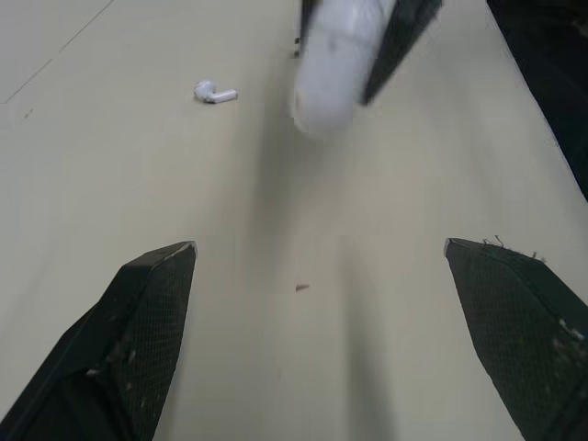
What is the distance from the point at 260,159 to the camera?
0.231 metres

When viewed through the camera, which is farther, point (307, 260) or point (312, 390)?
point (307, 260)

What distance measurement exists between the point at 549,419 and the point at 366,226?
0.142 metres

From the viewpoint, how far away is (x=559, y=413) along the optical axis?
0.199 ft

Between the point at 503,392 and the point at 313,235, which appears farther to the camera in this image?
the point at 313,235

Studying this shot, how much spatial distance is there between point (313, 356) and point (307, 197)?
92 mm

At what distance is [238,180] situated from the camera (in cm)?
21.9

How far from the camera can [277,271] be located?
0.594 ft

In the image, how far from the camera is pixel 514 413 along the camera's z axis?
7.2cm

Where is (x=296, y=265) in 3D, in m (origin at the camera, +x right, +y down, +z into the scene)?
(0.001, 0.023, 0.184)

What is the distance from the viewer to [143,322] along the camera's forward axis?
0.067 m

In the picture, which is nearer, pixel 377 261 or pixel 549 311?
pixel 549 311

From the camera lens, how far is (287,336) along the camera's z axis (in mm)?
161

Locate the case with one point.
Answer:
(334, 60)

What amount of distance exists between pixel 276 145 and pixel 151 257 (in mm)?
172

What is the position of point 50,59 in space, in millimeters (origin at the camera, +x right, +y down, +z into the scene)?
(-200, -133, 292)

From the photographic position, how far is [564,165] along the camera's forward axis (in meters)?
0.242

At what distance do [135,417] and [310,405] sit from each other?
96 mm
